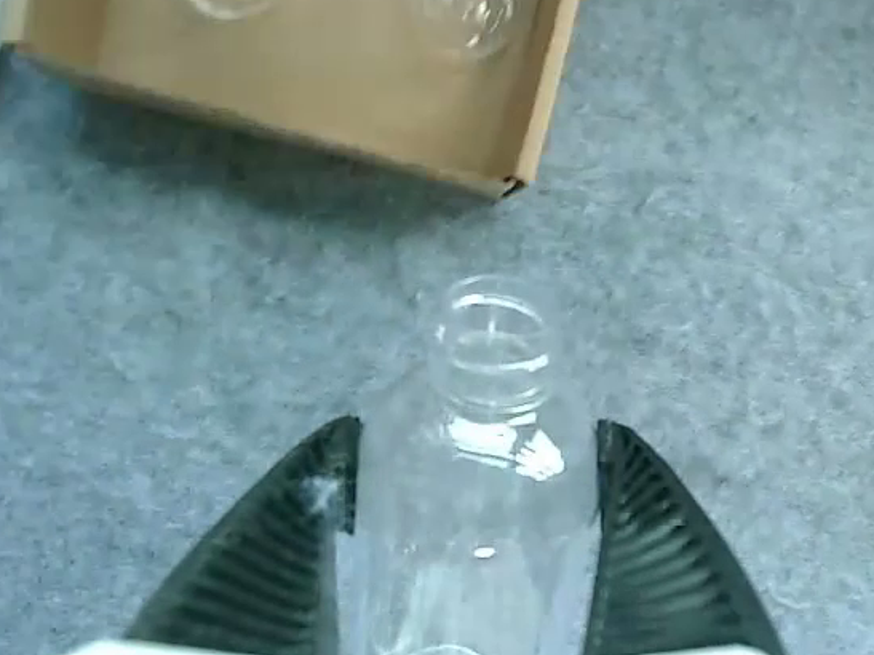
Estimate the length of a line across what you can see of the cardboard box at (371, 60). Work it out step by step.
Real size ~ 15.2 cm
Opposite edges: (35, 60), (563, 60)
Size in pixels = 563 - 35 = 528 px
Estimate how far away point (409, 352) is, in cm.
25.3
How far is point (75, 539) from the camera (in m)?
0.241
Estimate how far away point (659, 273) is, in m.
0.263
